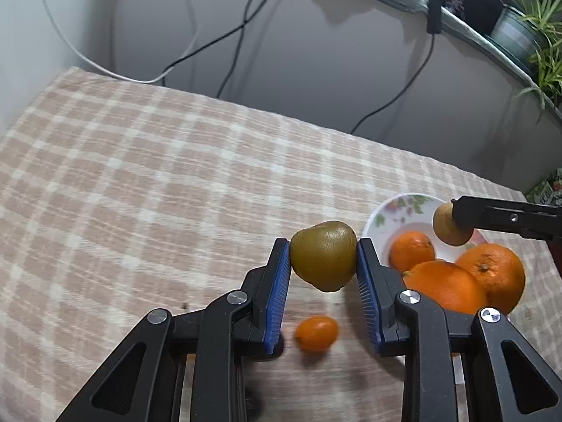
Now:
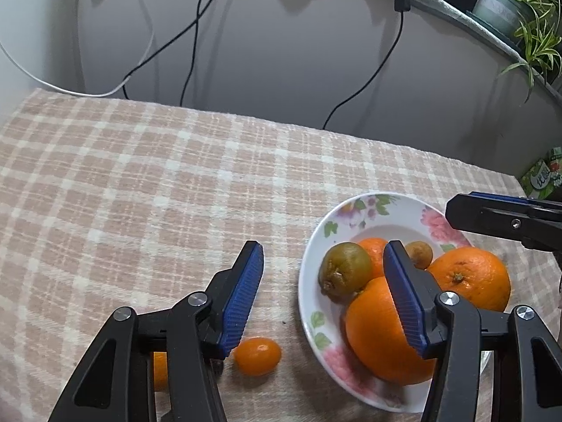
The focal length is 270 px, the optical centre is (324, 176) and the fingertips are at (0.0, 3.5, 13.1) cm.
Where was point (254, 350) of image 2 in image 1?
[313, 328]
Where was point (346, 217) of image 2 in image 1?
[391, 213]
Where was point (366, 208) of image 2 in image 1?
[406, 206]
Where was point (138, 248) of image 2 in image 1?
[196, 230]
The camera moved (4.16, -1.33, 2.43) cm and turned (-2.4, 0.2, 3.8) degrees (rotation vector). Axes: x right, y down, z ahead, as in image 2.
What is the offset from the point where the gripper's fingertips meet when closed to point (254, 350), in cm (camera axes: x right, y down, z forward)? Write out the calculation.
In image 1: (313, 328)
Lens distortion: too large to triangulate
Depth ≈ 12.7 cm
Right of the camera ≈ -4.0 cm
Down from the camera ≈ 9.9 cm
From the fingertips = (right, down, depth) - fingertips = (-4.0, 9.9, 12.7) - (0.0, 3.5, 13.1) = (-4.0, 6.4, -0.4) cm
Would closing now pinch that exact spot? no
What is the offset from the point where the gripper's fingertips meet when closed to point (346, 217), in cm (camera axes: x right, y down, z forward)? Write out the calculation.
In image 1: (391, 213)
Lens distortion: small
With the camera's turn undone = (391, 213) rotated by (2.4, -0.2, -3.8) degrees = (392, 197)
Parallax in x = 392 - 346 = 46 px
Pixels from centre = 392 - 324 = 68 px
Depth = (focal length × move right - pixels from centre × move ahead) / parallax = (270 × 4.16 - 68 × 2.43) / 46 = (1123.2 - 165.24) / 46 = 957.96 / 46 = 20.8 cm
Right of the camera = (x - centre x) × depth / focal length = (346 - 324) × 20.8 / 270 = 1.7 cm
Down from the camera = (y - centre y) × depth / focal length = (217 - 176) × 20.8 / 270 = 3.2 cm
From the fingertips = (right, down, depth) - fingertips = (1.7, 3.2, 20.8) - (0.0, 3.5, 13.1) = (1.7, -0.3, 7.7) cm
Would closing now pinch that exact spot? no
